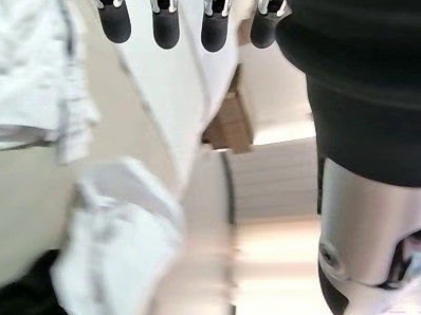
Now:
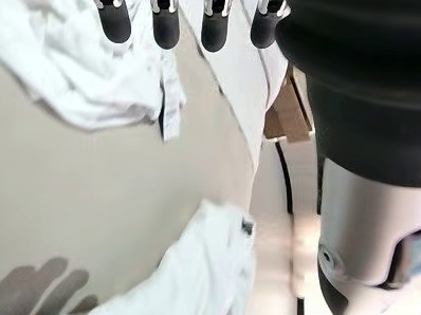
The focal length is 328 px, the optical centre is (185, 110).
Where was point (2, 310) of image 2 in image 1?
out of view
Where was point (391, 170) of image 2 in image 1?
on the gripper
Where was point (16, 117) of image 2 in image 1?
out of view
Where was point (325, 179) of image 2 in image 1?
on the gripper
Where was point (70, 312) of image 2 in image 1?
out of view
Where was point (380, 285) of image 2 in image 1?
on the gripper
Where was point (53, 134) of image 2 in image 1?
out of view
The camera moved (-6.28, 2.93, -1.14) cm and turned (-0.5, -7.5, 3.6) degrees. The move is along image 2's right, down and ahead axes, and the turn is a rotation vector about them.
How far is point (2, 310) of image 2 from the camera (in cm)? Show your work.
Match in image 1: out of view, so can't triangulate
Depth by eye ≈ 25.6 cm
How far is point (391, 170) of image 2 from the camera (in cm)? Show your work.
Match in image 1: it moves with the camera, so can't triangulate
Depth by eye ≈ 5.8 cm
